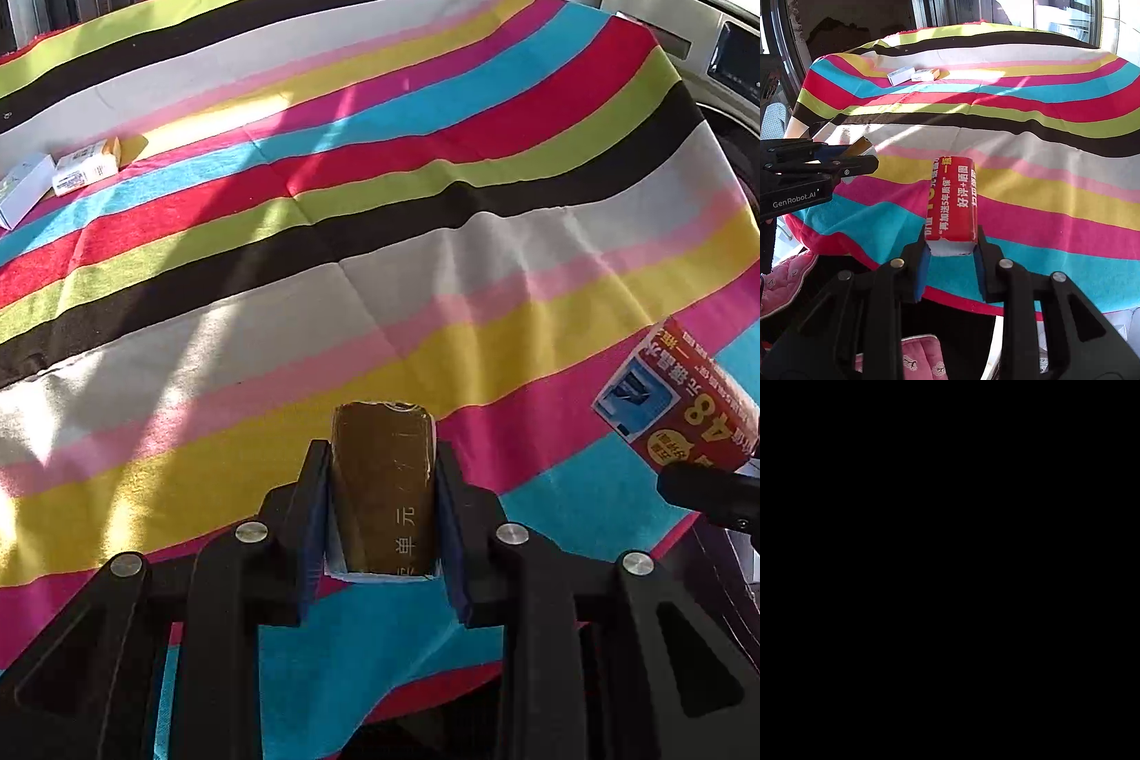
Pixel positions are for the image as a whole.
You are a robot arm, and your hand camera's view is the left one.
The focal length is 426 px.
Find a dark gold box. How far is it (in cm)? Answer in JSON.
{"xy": [383, 484], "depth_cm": 10.2}
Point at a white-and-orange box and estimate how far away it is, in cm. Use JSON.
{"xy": [86, 167], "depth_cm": 34.6}
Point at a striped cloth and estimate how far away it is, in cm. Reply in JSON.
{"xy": [247, 249], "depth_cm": 29.2}
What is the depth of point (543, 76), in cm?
40.8
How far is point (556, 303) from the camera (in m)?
0.267
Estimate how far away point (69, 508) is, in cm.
16.8
